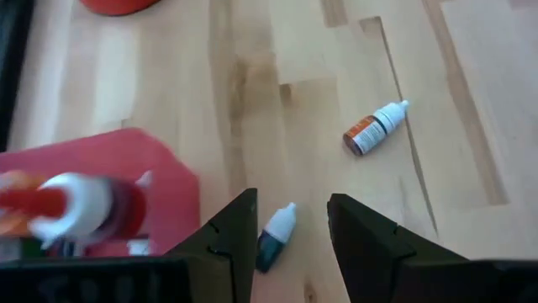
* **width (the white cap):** 1.4 centimetres
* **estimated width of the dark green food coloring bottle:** 1.9 centimetres
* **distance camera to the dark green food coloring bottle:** 17.8 centimetres
